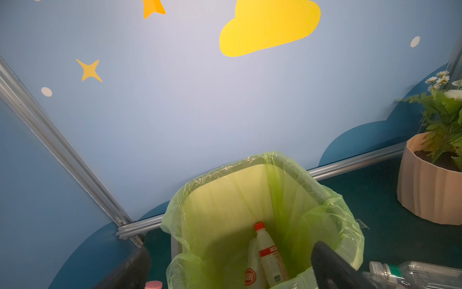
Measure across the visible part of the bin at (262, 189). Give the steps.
Actual size ≈ 28.6 cm
Edges: (162, 220), (354, 220)
Size in pixels = 354 - 162 = 192 px
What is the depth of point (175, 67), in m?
0.38
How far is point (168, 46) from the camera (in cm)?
35.9
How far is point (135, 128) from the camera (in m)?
0.44
